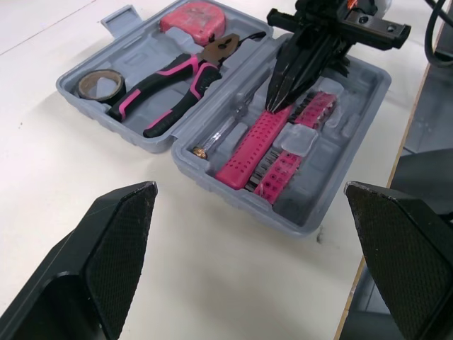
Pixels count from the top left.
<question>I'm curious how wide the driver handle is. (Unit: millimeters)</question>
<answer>21</answer>
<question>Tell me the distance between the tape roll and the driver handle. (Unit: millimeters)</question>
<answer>157</answer>
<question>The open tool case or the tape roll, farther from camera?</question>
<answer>tape roll</answer>
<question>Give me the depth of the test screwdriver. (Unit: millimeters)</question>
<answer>232</answer>
